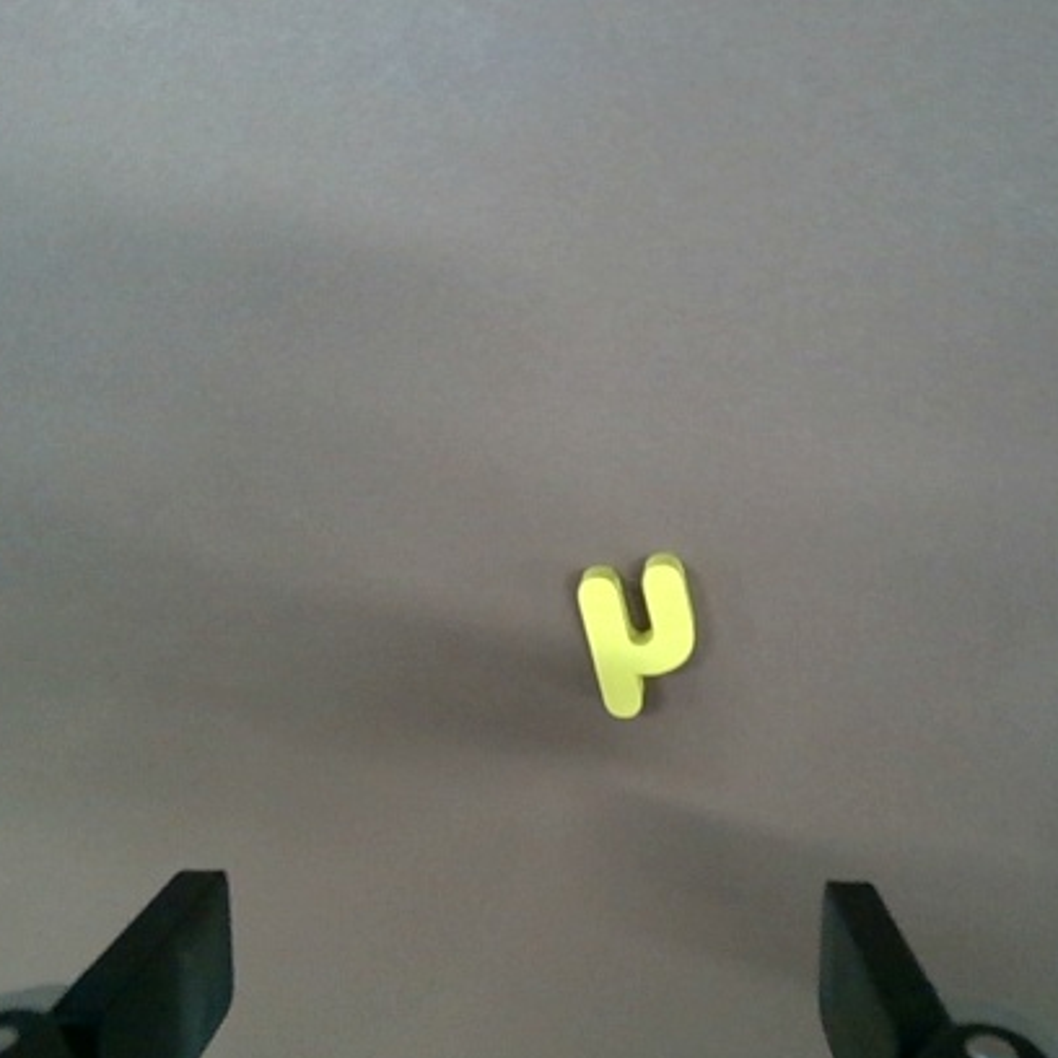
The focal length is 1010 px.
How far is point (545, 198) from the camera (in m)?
0.201
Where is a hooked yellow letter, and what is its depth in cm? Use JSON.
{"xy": [634, 641], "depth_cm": 22.1}
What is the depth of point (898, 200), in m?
0.195
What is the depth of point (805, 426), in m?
0.210
